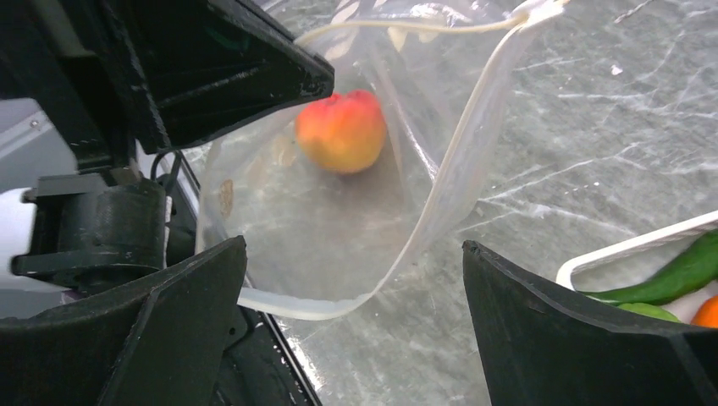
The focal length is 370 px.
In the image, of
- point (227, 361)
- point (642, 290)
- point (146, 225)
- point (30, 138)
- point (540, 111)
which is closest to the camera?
point (146, 225)

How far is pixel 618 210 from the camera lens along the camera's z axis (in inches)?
13.25

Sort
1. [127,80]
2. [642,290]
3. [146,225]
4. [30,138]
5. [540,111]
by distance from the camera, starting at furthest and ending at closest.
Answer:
[30,138]
[540,111]
[642,290]
[146,225]
[127,80]

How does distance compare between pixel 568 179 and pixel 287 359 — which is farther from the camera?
pixel 568 179

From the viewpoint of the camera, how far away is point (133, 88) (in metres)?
0.120

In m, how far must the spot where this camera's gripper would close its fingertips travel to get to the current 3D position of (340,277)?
0.204

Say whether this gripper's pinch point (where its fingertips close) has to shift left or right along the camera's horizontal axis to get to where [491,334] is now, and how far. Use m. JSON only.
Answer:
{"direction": "right", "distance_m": 0.045}

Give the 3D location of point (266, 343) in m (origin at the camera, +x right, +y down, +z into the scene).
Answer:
(-0.090, 0.129, 0.332)

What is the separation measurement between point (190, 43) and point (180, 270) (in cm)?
7.9

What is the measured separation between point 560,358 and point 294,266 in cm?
30.3

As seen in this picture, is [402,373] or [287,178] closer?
[402,373]

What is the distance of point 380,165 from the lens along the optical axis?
0.380 m

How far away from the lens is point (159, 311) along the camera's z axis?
3.45 inches

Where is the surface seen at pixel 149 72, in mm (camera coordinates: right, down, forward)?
(-73, -44, 123)

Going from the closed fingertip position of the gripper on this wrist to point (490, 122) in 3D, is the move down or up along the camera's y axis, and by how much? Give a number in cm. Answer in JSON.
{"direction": "up", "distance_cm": 5.4}

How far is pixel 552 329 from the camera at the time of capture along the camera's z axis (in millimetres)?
76

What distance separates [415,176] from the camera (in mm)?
372

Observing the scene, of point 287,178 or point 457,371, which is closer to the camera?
point 457,371

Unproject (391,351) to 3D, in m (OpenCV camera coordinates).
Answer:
(0.023, 0.131, 0.318)

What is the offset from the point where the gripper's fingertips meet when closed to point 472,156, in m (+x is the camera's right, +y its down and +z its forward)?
(0.055, -0.040, 0.020)

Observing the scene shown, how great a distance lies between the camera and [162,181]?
395 mm

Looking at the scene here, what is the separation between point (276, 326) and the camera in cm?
33.7

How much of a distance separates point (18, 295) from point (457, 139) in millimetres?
475

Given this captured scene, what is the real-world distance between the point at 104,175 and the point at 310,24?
15.69 inches

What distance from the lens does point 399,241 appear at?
35.1 centimetres

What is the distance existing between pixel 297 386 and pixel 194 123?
25.5 cm

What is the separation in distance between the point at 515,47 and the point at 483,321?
102mm
